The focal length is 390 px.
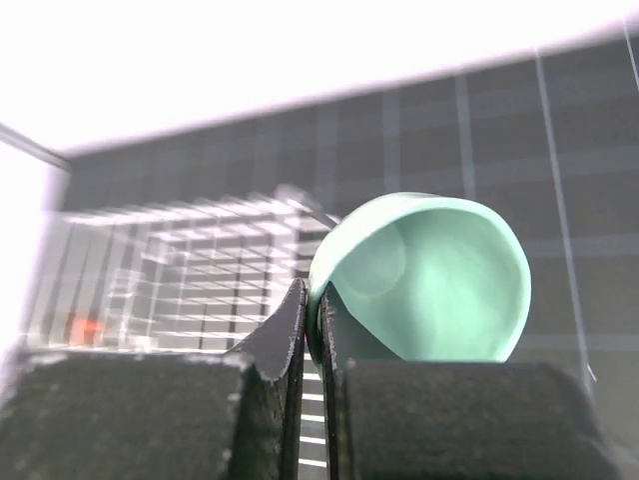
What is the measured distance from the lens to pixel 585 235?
461 millimetres

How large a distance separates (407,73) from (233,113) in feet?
1.070

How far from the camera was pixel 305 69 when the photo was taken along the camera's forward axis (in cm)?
64.1

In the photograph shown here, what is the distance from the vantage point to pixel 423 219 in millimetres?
170

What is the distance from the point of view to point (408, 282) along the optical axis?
0.610 ft

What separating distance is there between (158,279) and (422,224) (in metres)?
0.606

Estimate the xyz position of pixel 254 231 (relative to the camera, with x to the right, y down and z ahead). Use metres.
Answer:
(-0.108, -0.013, 0.632)

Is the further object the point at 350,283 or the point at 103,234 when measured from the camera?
the point at 103,234

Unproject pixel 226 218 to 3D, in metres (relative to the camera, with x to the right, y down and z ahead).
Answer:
(-0.161, -0.036, 0.663)

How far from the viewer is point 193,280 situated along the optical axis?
2.125ft

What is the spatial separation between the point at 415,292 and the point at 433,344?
26mm

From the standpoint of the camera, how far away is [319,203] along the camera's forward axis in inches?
23.83

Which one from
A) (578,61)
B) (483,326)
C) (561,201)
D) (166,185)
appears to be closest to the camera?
(483,326)

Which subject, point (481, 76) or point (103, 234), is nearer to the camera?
point (481, 76)

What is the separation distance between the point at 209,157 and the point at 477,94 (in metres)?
0.466

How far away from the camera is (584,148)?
491 millimetres

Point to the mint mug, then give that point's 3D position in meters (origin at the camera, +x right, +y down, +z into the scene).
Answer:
(428, 284), at (0.049, 0.021, 0.179)

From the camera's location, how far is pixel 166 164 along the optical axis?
0.758m
